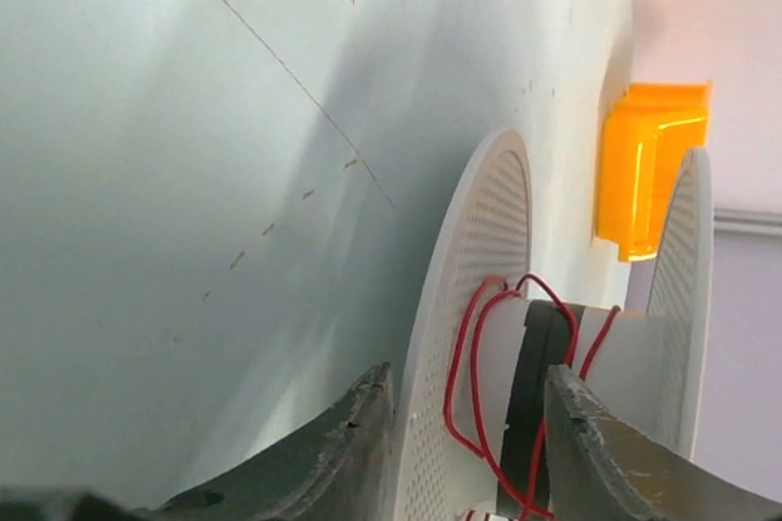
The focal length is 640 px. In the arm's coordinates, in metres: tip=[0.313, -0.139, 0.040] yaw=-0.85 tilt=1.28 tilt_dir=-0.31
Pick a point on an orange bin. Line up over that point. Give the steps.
Orange bin: pixel (656, 122)
Going straight down, the gripper lands at: (418, 376)
Gap right in the image ≈ 0.393 m
Gap up in the image ≈ 0.028 m
Image right, in the arm's axes = (cos(yaw), sin(yaw)) = (cos(-0.85), sin(-0.85)) = (0.660, -0.751)
Image up, in the arm's axes = (-sin(yaw), cos(yaw)) = (0.751, 0.660)
Move = gap right × image right + gap up × image up = 0.393 × (0.660, -0.751) + 0.028 × (0.751, 0.660) = (0.280, -0.277) m
Goal = tip + move = (0.313, -0.139) + (0.280, -0.277) = (0.593, -0.416) m
Distance to move = √(0.280² + (-0.277)²) = 0.394 m
Lined up to begin with (within 0.02 m)? 0.394 ≥ 0.02, so no
